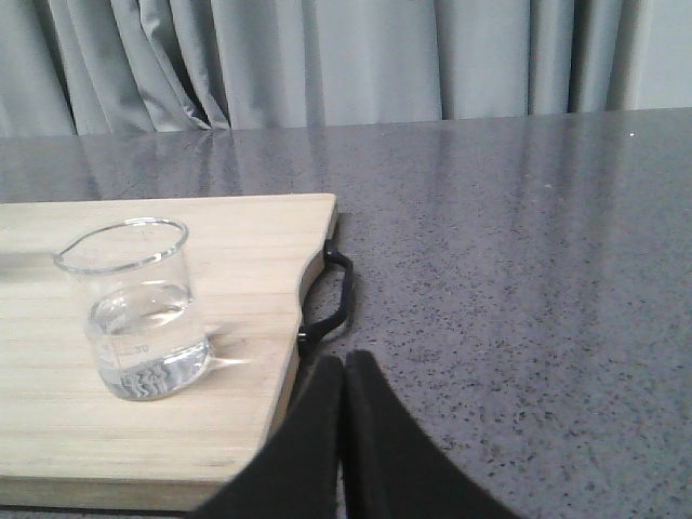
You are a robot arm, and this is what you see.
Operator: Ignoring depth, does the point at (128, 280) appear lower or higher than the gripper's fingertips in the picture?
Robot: higher
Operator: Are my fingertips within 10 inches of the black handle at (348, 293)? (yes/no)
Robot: yes
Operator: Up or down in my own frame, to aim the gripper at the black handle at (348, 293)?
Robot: down
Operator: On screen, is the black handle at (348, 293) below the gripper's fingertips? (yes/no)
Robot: no
